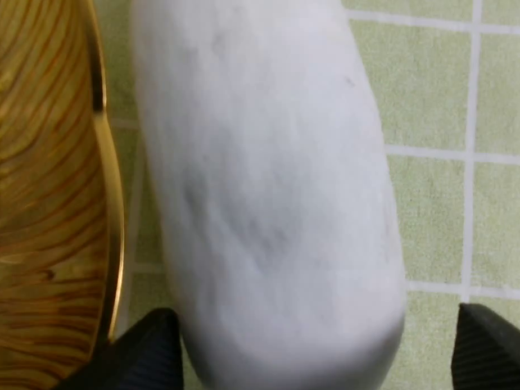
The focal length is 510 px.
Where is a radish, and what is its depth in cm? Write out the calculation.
Position in the image: (271, 184)
Endpoints: (160, 217), (389, 176)
Size in pixels = sqrt((389 - 160)^2 + (217 - 176)^2) = 233 px
Actual size: about 4.7 cm
Depth = focal length * actual size / size in pixels = 510 * 4.7 / 233 = 10.3 cm
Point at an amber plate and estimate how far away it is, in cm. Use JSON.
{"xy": [27, 200], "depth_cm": 13.4}
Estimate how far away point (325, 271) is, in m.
0.096
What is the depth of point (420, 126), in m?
0.157
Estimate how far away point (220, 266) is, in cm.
9.7
